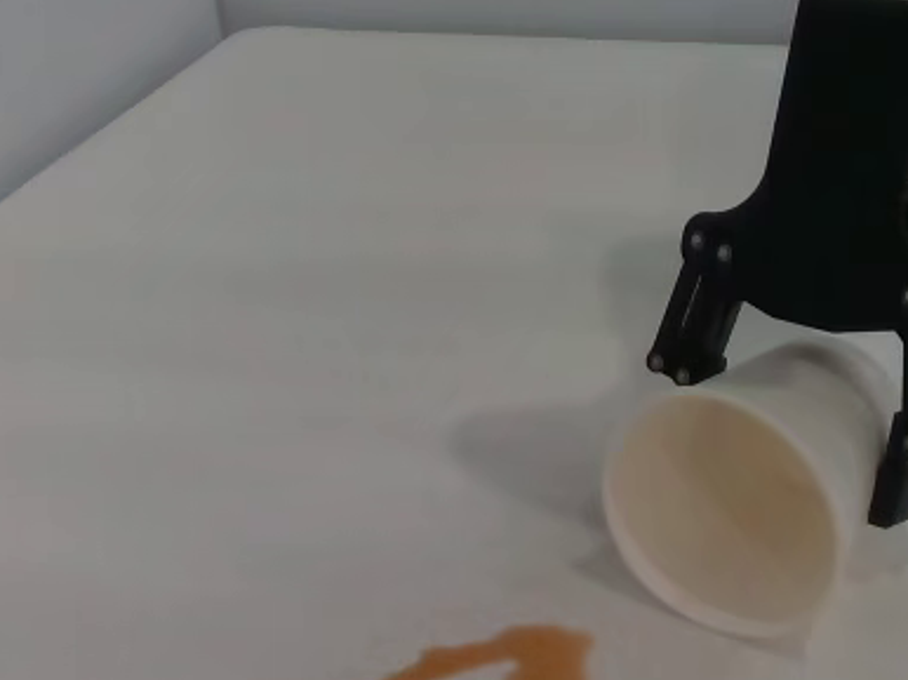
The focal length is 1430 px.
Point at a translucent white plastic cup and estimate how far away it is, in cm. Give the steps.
Location: (735, 502)
Endpoints: (604, 456), (868, 507)
Span in the image = √((868 - 604)² + (507 - 456)²) = 269 px
Physical span ≈ 7.8 cm
Distance = focal length · physical span / span in the image = 1430 · 7.8 / 269 = 41.5 cm
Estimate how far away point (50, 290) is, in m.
0.60
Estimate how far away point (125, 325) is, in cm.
57.5
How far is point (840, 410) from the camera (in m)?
0.41
